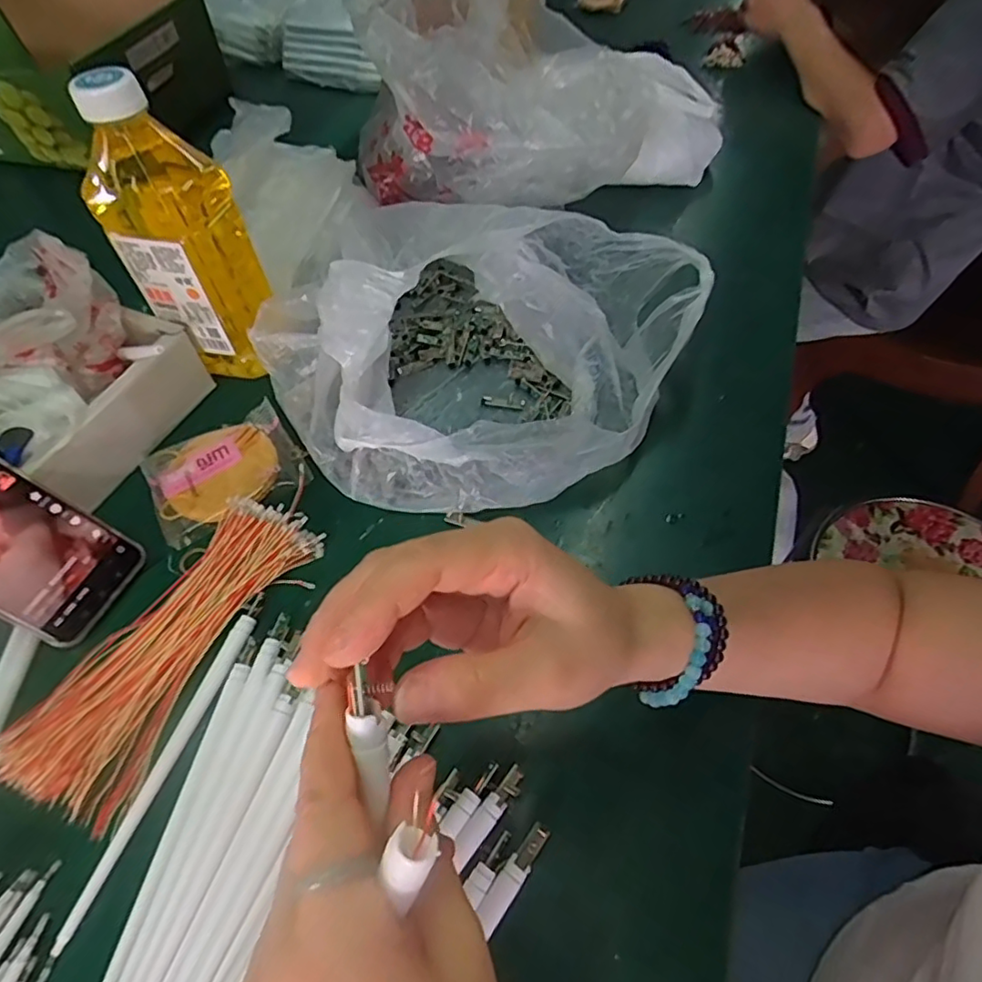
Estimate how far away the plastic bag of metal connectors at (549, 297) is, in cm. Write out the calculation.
Edges: (251, 329), (696, 326)
Actual span ≈ 34.8 cm
Apparent span = √((696 − 251)² + (329 − 326)²) = 445 px
Focal length ≈ 600 px
Distance from the camera = focal length × actual span / apparent span = 600 × 34.8 / 445 = 46.9 cm
